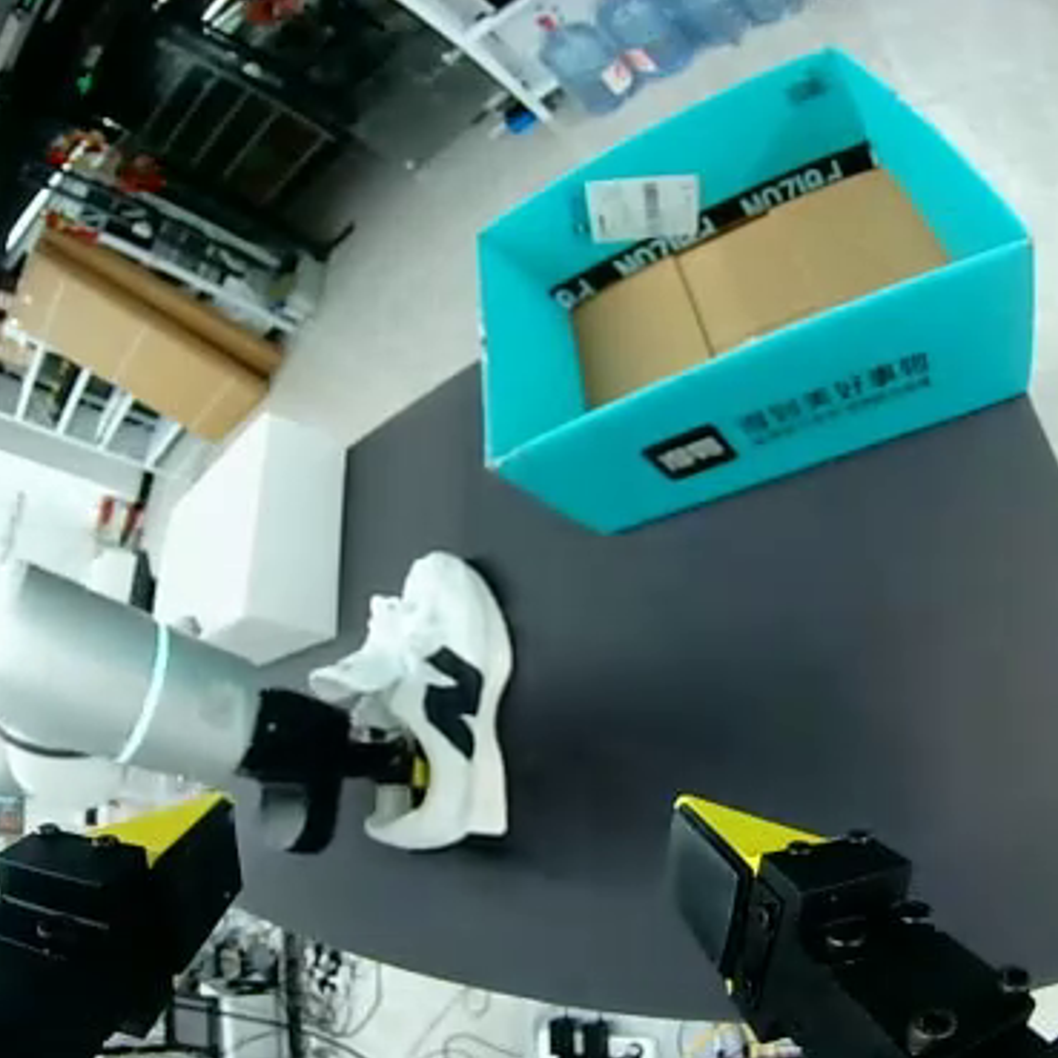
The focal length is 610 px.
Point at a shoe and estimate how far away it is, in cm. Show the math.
Location: (431, 669)
Edge pixels: (387, 598), (478, 833)
Size in the image = sqrt((478 - 387)**2 + (833 - 598)**2) = 252 px
True size ~ 23.5 cm
Distance = focal length * true size / size in the image = 610 * 23.5 / 252 = 56.9 cm
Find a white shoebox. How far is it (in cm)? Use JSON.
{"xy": [259, 526], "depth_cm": 74.3}
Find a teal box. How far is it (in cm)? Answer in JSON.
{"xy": [927, 348], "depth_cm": 26.4}
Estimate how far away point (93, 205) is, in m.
2.356
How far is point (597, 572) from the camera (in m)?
0.528
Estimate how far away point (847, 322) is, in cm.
26.2
